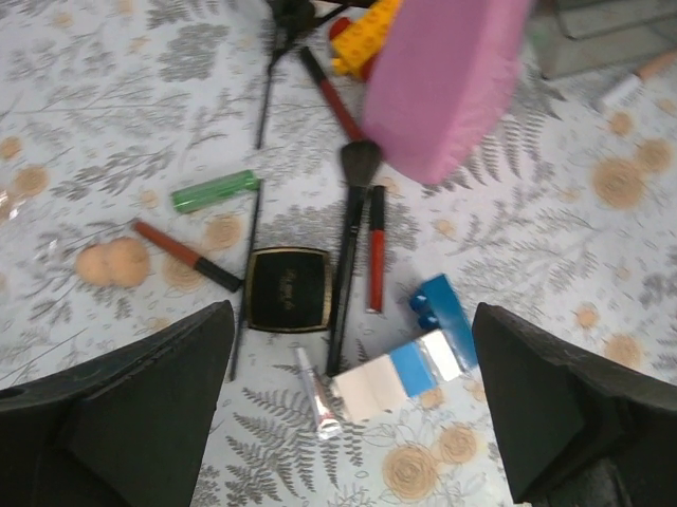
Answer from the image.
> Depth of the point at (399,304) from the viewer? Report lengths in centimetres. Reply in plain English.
From the viewpoint of this photo, the point at (399,304) is 36.0cm away.
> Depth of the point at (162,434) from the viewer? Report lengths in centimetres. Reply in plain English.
From the viewpoint of this photo, the point at (162,434) is 9.9cm away.
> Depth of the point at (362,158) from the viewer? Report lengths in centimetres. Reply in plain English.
From the viewpoint of this photo, the point at (362,158) is 37.1cm away.
